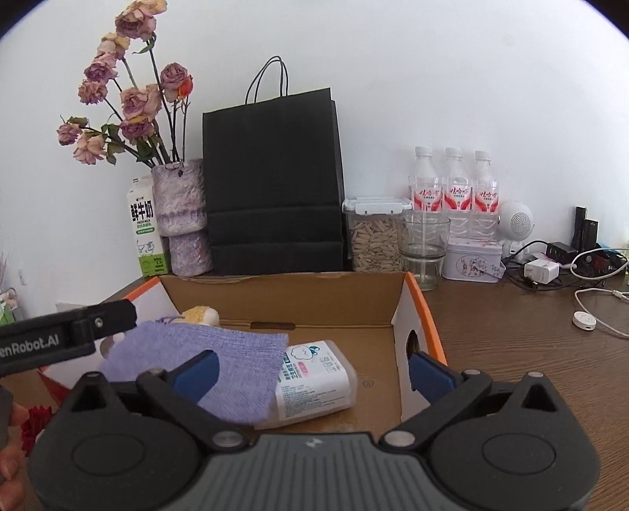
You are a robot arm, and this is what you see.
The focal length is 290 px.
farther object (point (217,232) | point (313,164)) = point (217,232)
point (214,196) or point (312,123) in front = point (312,123)
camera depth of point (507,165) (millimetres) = 484
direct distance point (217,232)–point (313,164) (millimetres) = 222
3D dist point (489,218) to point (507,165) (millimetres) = 139
